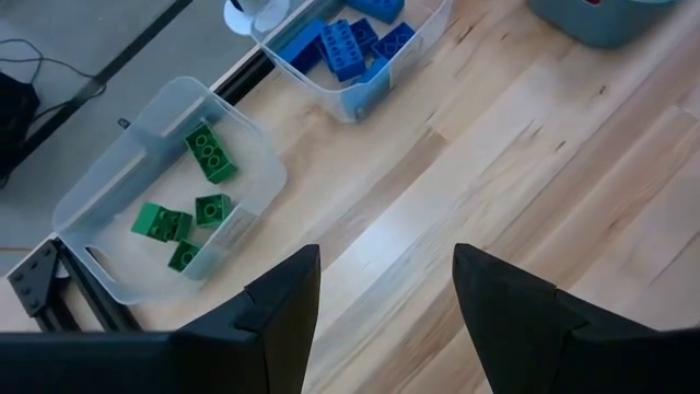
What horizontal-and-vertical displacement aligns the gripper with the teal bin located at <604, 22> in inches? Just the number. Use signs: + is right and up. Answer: [9.1, 4.0]
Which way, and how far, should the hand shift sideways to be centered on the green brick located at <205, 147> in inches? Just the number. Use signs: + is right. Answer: -7.0
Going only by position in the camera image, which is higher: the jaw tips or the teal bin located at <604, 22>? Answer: the teal bin located at <604, 22>
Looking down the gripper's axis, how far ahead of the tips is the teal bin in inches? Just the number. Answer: 11.0
